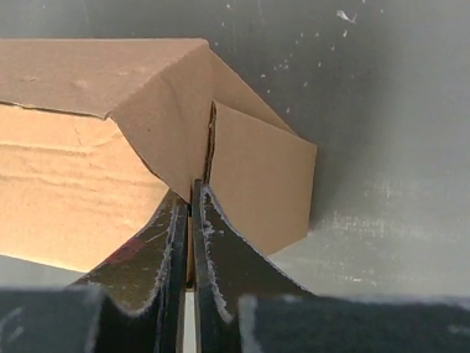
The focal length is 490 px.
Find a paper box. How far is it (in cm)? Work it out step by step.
Position in the image: (37, 151)
Edges: (61, 41), (61, 265)
Size in pixels = 265 - 41 = 224 px
Actual size: about 8.3 cm
Distance from the camera = focal length * actual size / size in pixels = 490 * 8.3 / 224 = 18.2 cm
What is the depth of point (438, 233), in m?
0.285
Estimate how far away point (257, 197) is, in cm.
22.0
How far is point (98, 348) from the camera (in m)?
0.031
